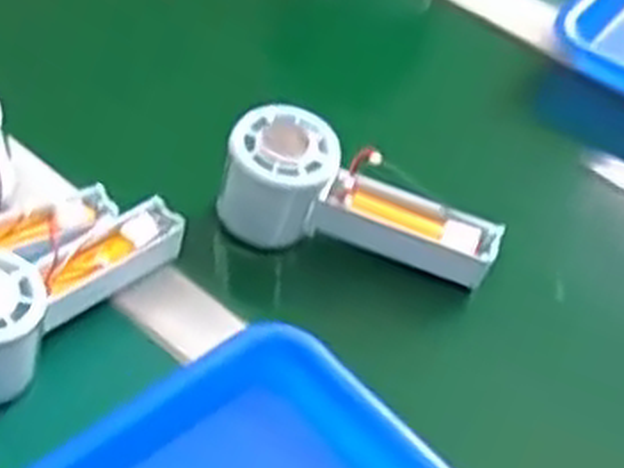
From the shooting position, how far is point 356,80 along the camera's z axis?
1260 millimetres

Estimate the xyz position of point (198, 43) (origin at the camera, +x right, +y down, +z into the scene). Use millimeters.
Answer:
(-127, -204, 1117)

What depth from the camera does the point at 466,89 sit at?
130.0 cm

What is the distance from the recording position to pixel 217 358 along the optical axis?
19.70 inches

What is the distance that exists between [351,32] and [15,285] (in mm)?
817

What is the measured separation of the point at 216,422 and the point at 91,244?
0.11m

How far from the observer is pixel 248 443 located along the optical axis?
499mm

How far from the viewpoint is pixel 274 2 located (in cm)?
118.3

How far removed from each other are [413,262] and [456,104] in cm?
75.6

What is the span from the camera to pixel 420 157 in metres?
1.32

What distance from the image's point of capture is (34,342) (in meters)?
0.49

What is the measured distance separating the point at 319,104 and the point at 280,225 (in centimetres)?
67.4

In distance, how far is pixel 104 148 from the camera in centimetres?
103.5

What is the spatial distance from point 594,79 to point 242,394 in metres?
0.35

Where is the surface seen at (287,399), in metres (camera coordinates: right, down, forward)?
(-0.014, 0.082, 0.508)

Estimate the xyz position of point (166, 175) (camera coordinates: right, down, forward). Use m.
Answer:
(-0.160, -0.063, 1.103)

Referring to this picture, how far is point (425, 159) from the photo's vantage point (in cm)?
132.2
